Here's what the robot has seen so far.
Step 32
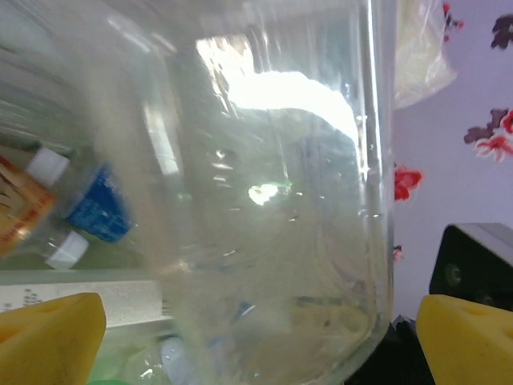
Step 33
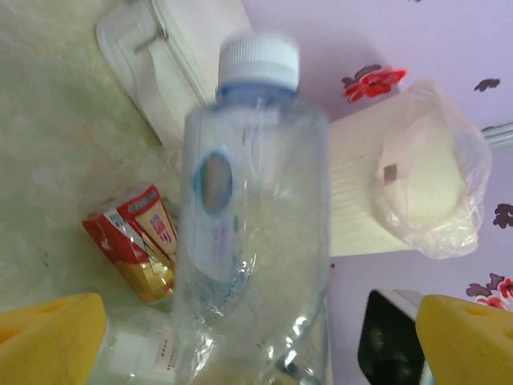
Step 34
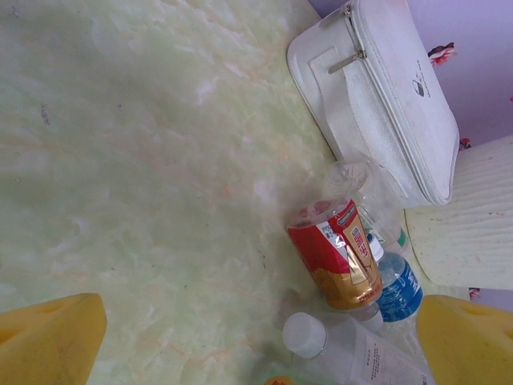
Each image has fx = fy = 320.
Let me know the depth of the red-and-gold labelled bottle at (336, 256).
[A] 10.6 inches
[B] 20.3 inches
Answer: [A] 10.6 inches
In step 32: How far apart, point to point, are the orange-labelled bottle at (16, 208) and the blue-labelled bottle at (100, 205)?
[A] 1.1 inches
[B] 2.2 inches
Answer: [B] 2.2 inches
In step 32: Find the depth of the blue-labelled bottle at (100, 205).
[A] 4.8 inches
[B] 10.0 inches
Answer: [B] 10.0 inches
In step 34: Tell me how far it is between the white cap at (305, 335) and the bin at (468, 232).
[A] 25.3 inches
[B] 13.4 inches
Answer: [B] 13.4 inches
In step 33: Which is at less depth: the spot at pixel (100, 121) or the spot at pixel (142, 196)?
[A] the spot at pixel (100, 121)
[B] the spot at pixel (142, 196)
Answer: [B] the spot at pixel (142, 196)
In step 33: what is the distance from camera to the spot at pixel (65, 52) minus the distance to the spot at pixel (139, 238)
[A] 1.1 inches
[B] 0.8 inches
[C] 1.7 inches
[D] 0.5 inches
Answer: [C] 1.7 inches
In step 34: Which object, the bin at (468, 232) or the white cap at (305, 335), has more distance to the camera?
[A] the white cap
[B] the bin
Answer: [B] the bin
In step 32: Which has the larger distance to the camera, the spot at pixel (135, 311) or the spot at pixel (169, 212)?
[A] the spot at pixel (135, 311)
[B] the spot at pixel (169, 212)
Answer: [B] the spot at pixel (169, 212)
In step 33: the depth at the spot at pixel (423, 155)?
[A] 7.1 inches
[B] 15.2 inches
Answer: [B] 15.2 inches
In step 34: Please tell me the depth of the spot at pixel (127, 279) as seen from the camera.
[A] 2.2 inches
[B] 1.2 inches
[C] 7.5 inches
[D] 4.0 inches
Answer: [C] 7.5 inches
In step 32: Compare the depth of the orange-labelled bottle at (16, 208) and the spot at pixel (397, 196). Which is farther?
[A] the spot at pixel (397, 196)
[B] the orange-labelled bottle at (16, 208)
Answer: [A] the spot at pixel (397, 196)
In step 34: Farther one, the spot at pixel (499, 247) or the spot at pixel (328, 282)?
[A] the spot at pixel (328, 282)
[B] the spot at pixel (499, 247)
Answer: [B] the spot at pixel (499, 247)
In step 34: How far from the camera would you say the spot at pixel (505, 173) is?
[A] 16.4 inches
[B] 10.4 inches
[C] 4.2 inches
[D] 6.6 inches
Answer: [A] 16.4 inches
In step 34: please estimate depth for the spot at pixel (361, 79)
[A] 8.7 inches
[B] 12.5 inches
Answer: [B] 12.5 inches
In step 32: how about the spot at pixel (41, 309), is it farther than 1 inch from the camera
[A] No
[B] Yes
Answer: [B] Yes
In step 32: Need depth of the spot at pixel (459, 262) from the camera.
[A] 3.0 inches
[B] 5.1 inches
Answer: [B] 5.1 inches
